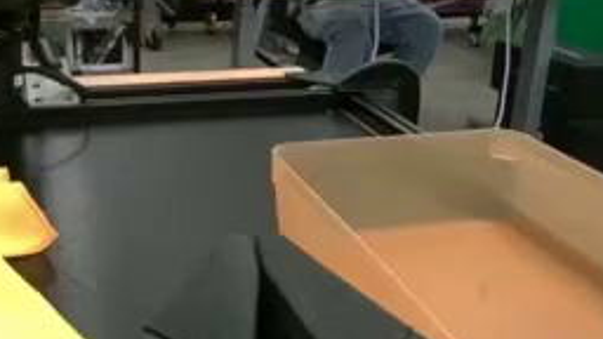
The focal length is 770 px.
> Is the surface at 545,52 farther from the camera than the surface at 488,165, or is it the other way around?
The surface at 545,52.
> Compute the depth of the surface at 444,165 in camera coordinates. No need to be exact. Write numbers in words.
Five hundred fifty-two millimetres.
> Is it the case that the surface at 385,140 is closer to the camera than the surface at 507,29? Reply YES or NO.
YES.
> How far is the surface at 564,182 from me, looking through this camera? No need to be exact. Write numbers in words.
Five hundred twenty-three millimetres.
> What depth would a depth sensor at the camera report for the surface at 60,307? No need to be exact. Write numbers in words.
Four hundred twenty-one millimetres.
